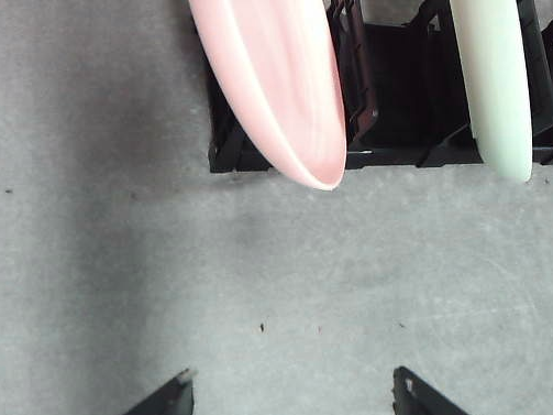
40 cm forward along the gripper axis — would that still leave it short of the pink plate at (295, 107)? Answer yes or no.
No
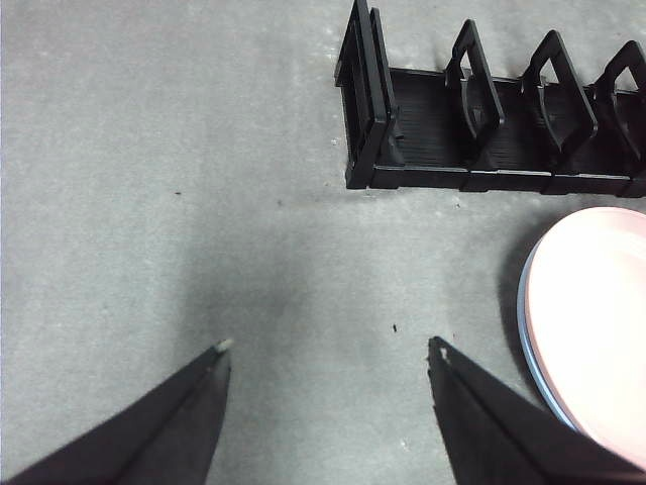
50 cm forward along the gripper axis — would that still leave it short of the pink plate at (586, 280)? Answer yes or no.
No
